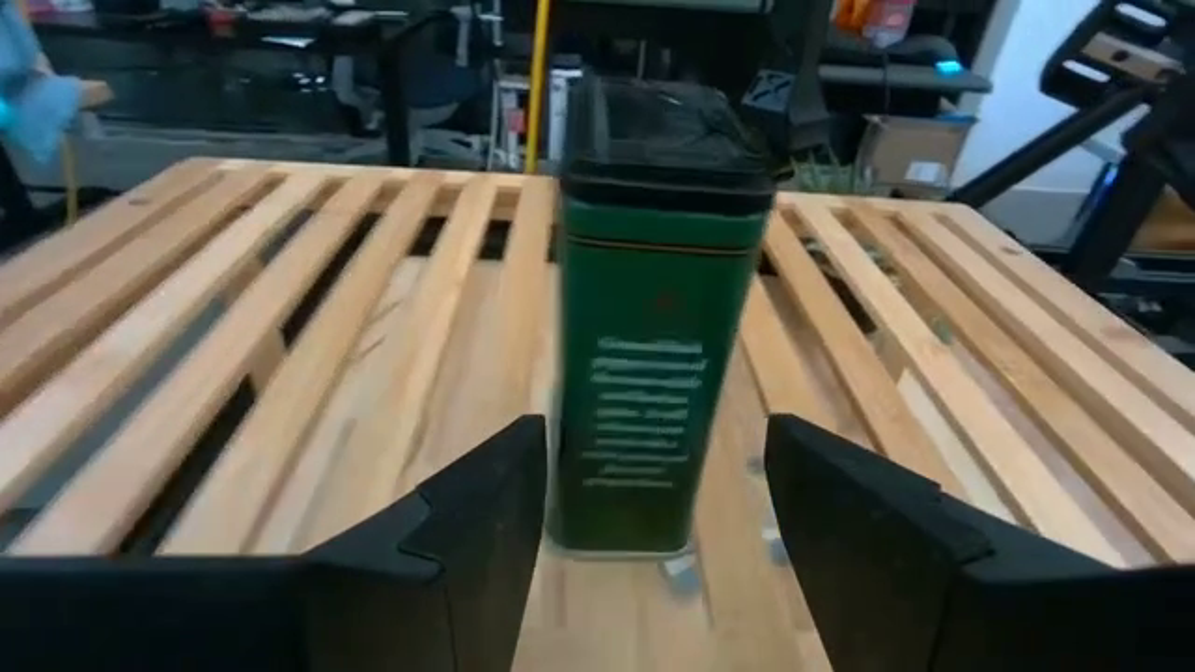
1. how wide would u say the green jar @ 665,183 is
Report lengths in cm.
2.7 centimetres.
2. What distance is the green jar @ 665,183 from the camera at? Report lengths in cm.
8.1 centimetres.
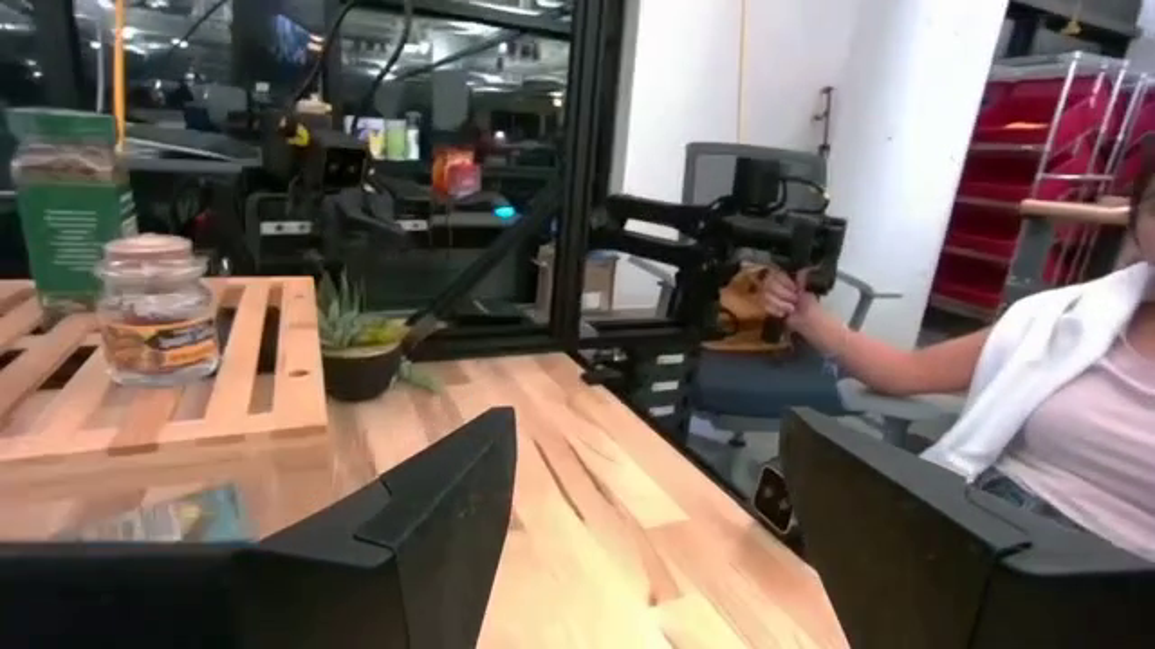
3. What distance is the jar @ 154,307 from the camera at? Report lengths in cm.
24.0 centimetres.
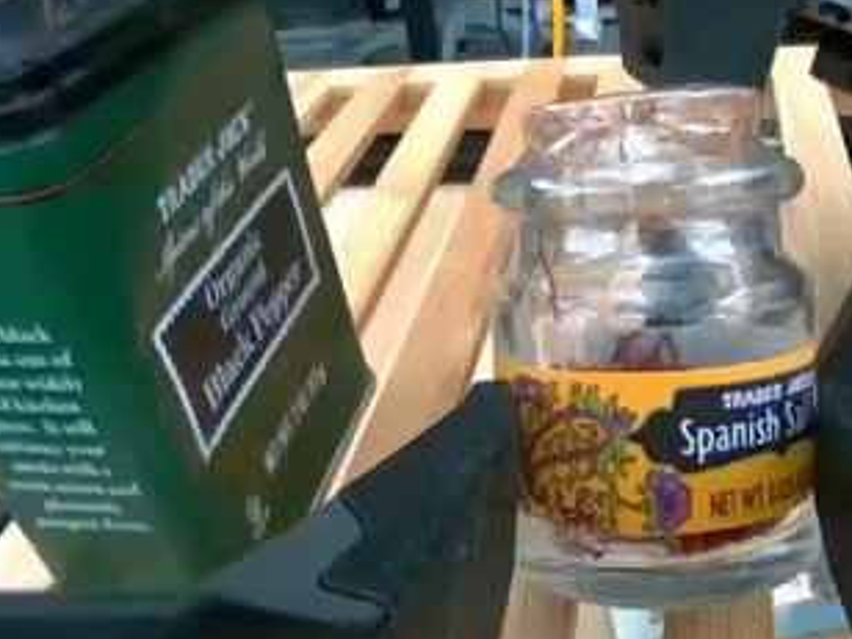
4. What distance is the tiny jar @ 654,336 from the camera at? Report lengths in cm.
9.2 centimetres.
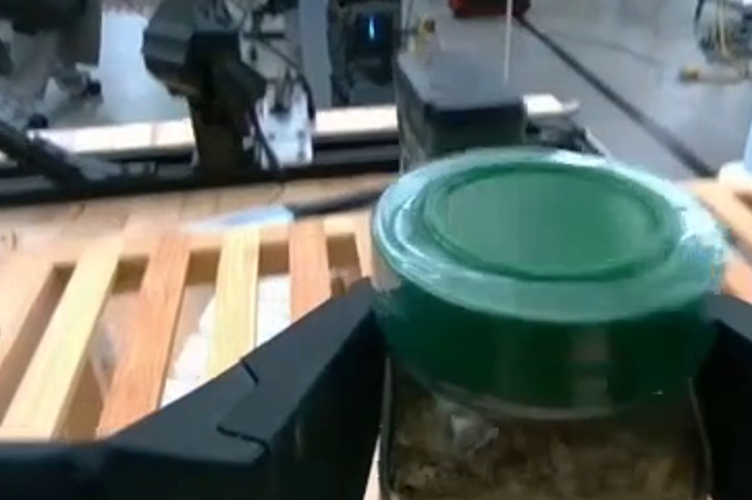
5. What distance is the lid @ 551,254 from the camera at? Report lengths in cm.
8.4 centimetres.
